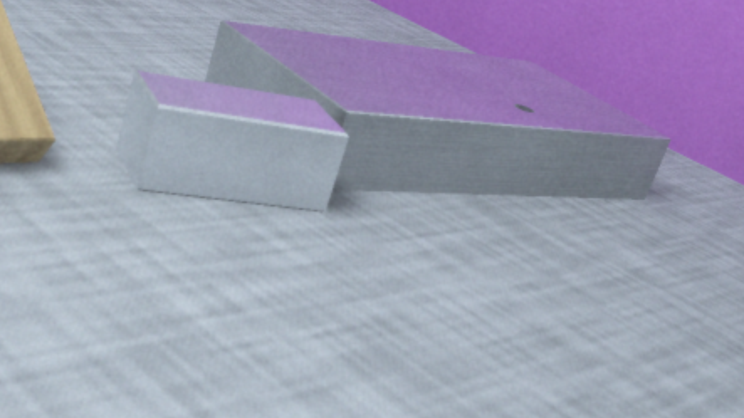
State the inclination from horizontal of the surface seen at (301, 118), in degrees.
Approx. 1°.
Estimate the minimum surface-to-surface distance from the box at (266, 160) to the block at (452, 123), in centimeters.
Approx. 0.5 cm.
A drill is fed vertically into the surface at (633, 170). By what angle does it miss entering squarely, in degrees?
Approx. 90°.
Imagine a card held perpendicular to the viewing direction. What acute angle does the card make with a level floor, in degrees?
Approx. 70°.
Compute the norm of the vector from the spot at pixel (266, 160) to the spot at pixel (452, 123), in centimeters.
Approx. 8.1 cm.
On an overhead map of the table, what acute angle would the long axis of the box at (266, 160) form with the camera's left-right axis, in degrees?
Approx. 24°.
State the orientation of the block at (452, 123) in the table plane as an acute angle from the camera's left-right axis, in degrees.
Approx. 36°.
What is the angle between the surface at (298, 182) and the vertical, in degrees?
Approx. 0°.
